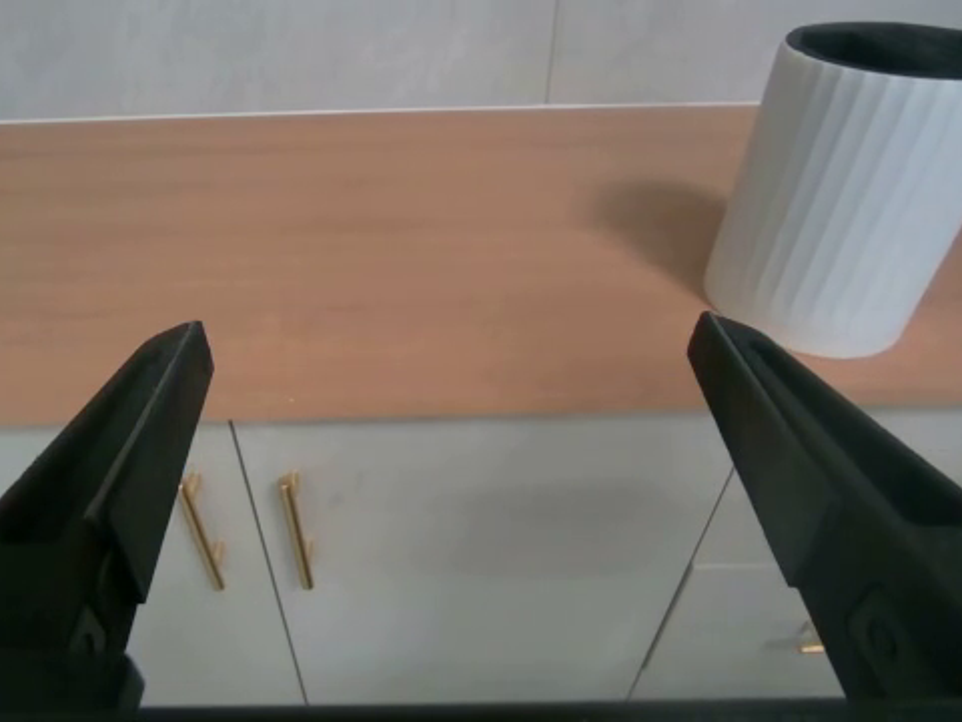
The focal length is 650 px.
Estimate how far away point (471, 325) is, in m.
0.50
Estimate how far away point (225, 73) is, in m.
0.85
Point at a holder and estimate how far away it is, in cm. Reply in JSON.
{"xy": [868, 181], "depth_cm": 39.4}
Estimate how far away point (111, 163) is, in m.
0.76
